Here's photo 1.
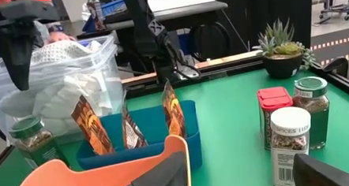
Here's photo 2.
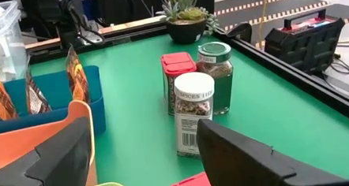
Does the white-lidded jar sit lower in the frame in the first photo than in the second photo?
yes
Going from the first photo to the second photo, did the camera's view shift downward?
yes
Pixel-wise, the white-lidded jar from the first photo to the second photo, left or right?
left
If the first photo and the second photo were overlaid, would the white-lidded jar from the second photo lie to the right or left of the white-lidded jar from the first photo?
left
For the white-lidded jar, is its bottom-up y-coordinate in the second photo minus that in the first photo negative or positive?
positive
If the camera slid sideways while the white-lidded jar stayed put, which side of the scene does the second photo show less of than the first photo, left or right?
left
